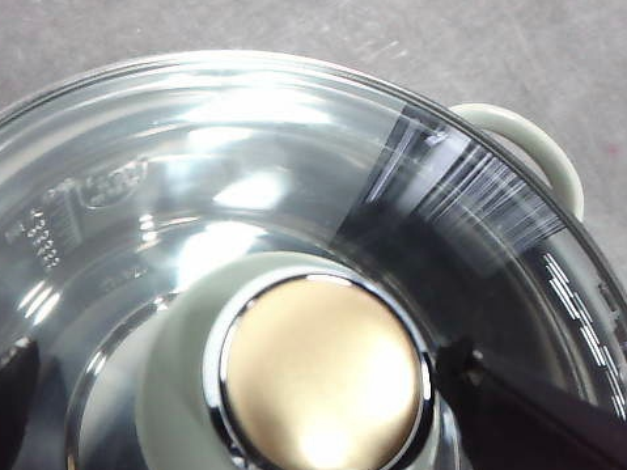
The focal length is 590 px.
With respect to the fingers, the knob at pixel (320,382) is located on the right.
